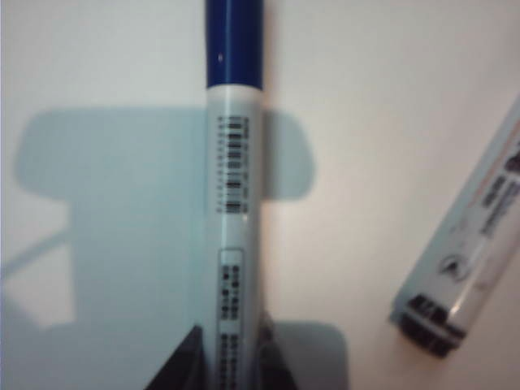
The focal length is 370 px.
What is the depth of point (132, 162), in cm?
10.3
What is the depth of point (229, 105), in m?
0.087
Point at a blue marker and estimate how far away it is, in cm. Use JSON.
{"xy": [233, 20], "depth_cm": 8.6}
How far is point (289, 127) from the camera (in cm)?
10.4
